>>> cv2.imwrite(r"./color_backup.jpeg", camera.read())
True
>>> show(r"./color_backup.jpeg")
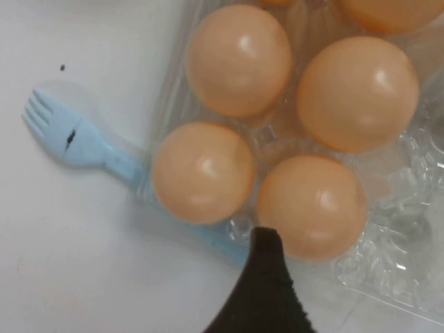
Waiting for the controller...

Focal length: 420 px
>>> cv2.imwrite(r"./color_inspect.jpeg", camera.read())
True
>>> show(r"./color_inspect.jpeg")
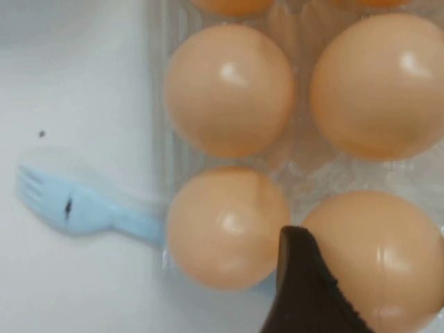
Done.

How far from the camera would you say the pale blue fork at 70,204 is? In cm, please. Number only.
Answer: 22.2
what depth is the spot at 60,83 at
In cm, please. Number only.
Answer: 22.4
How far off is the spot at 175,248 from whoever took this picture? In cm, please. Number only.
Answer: 15.8
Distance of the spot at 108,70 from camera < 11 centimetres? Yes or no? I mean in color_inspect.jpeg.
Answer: No.
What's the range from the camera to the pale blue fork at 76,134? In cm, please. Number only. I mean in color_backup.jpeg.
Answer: 24.6
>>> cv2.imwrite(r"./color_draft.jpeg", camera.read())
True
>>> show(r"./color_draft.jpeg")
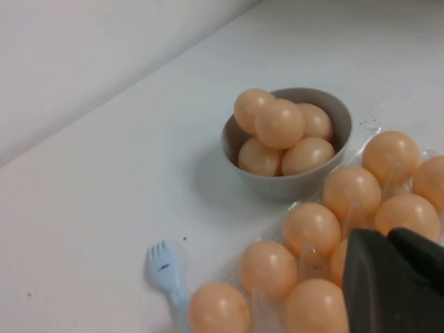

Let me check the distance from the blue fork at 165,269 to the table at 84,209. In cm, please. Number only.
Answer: 16.4
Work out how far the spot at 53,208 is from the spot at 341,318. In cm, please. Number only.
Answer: 37.9
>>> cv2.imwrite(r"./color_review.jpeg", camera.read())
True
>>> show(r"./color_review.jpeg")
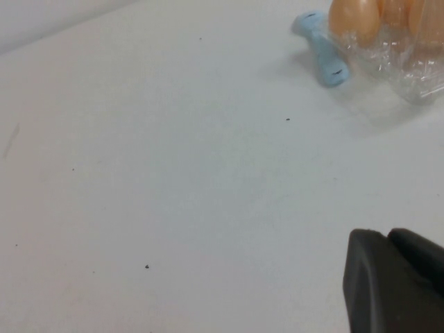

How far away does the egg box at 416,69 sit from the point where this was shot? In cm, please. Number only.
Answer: 35.6
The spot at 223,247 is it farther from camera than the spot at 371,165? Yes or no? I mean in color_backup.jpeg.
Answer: Yes.
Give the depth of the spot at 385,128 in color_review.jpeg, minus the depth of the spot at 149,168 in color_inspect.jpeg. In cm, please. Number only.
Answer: 11.7
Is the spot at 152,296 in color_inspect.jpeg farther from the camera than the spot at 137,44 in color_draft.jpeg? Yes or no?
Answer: No.
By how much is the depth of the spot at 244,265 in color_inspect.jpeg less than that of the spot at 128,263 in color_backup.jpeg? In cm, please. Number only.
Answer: 11.4
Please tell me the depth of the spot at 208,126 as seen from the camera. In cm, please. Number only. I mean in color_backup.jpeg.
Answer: 19.1
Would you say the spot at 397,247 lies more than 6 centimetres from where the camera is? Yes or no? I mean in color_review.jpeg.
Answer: Yes.
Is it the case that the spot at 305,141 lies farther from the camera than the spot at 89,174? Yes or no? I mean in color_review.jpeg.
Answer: No.
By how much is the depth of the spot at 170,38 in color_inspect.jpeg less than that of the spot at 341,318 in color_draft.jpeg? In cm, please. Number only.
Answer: 6.5
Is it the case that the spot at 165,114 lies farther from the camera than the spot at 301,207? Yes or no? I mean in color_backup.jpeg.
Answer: Yes.
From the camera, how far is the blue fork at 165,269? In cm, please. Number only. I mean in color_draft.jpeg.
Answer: 38.9
